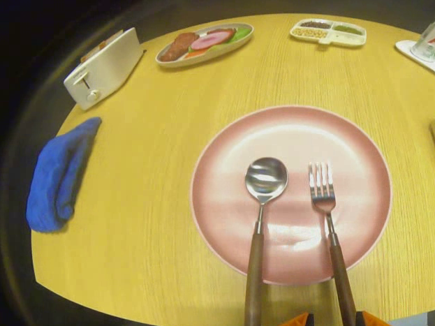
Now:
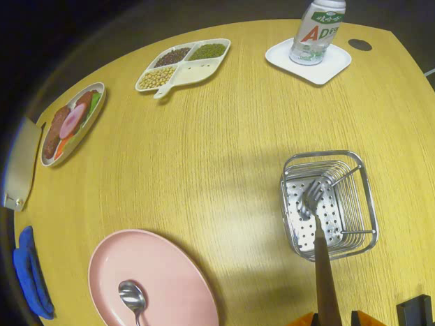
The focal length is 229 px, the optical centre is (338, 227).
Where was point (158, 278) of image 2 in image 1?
[315, 161]
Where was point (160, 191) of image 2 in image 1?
[327, 99]
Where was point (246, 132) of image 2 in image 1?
[399, 86]
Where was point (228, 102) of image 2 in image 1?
[379, 65]
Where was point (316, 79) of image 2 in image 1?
out of view
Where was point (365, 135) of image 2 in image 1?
out of view
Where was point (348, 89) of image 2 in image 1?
out of view
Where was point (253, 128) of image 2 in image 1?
[403, 85]
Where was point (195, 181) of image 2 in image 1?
[363, 102]
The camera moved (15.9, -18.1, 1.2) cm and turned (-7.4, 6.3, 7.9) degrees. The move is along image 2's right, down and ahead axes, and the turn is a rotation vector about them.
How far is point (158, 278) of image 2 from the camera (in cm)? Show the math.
Match in image 1: (315, 161)
Lens distortion: too large to triangulate
Estimated depth ≈ 21.3 cm
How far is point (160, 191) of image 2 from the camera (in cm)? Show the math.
Match in image 1: (327, 99)
Lens distortion: too large to triangulate
Estimated depth ≈ 23.2 cm
